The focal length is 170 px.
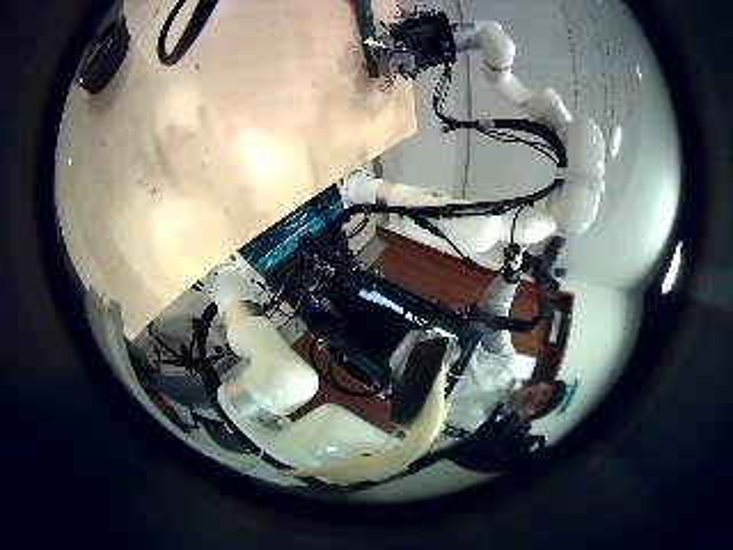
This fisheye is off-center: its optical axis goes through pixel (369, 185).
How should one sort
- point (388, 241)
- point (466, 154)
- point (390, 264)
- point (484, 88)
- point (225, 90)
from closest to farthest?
point (225, 90), point (484, 88), point (466, 154), point (390, 264), point (388, 241)

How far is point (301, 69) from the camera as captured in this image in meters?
0.313

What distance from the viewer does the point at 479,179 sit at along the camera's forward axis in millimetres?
1075

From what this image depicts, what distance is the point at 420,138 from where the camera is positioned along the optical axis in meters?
1.238

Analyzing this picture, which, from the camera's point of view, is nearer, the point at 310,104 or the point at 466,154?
the point at 310,104

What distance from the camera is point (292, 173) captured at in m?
0.359

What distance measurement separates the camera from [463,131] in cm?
100.3

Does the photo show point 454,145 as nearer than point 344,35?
No

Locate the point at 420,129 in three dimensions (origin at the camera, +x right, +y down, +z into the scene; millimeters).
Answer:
(373, -414, 1204)

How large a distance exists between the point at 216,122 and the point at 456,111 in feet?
3.808

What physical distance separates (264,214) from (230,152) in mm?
142

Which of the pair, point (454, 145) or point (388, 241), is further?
point (388, 241)

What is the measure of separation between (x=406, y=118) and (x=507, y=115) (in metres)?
0.658

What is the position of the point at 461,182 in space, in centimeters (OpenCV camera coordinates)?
(68.0, -3.0, 118.7)

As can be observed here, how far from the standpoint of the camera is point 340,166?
459 mm

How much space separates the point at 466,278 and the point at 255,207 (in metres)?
1.600

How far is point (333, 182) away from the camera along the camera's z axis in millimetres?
453

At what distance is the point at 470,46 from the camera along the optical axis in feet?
1.005

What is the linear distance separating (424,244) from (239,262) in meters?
1.645

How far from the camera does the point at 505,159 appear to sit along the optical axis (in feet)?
2.938

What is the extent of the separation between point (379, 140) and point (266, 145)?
35.3 cm

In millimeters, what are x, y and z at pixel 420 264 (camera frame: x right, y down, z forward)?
(482, 739, 1516)

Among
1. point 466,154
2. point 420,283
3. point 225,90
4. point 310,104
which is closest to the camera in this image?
point 225,90
